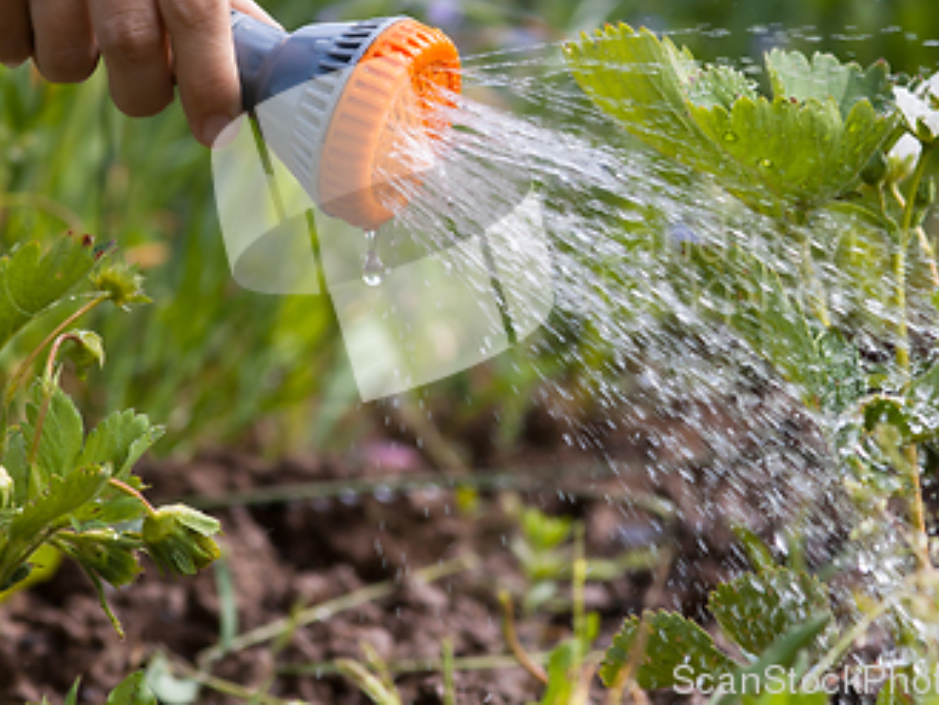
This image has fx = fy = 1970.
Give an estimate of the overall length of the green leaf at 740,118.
About 8.4 cm

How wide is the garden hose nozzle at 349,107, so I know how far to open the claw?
About 5.2 cm

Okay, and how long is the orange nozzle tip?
About 5.6 cm

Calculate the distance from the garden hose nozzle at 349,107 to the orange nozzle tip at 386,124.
About 1.3 cm

